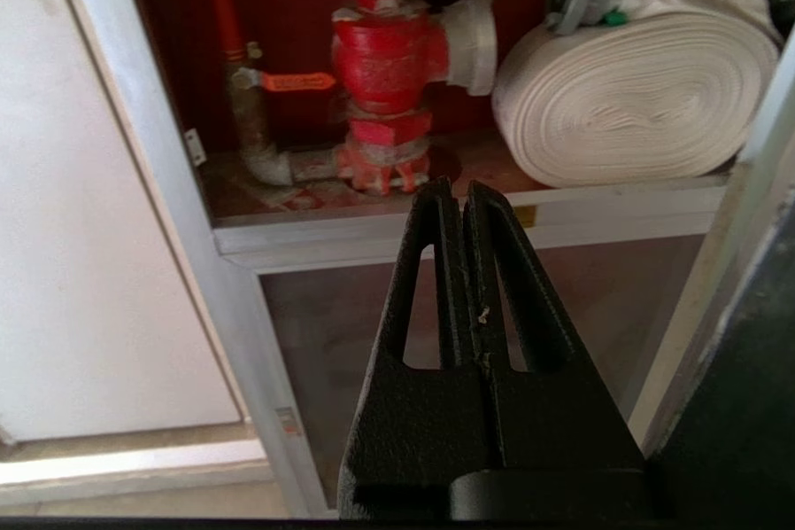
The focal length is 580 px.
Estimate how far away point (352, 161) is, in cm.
66.2
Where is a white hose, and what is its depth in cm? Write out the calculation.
Pixel: (623, 101)
Edges: (527, 34), (736, 152)
Apparent size = √((736 - 527)² + (152 - 34)²) = 240 px
Actual size ≈ 26.7 cm
Depth = focal length · actual size / apparent size = 580 · 26.7 / 240 = 64.5 cm
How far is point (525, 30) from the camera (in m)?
0.670
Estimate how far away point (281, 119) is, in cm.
67.6
